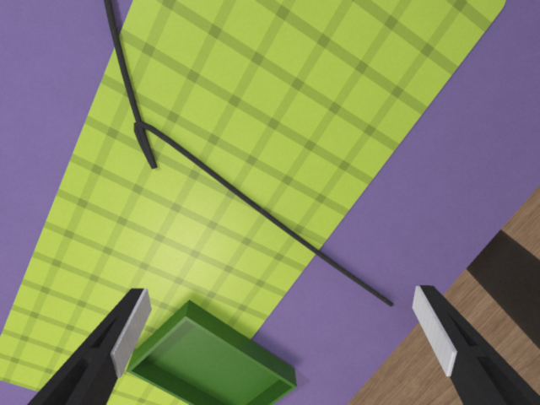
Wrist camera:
Compute the depth of the tray near x=210, y=363 in camera coordinates. (in centimetres) Just the number. 44.7
Quick one: the point at x=168, y=224 or the point at x=510, y=226, which is farther out from the camera? point at x=510, y=226
Looking at this photo, what's the depth of the point at x=34, y=301, in centimetres? Just the number. 39.6
Is the point at x=43, y=290 less than 81 cm out from the lens? (yes/no) yes
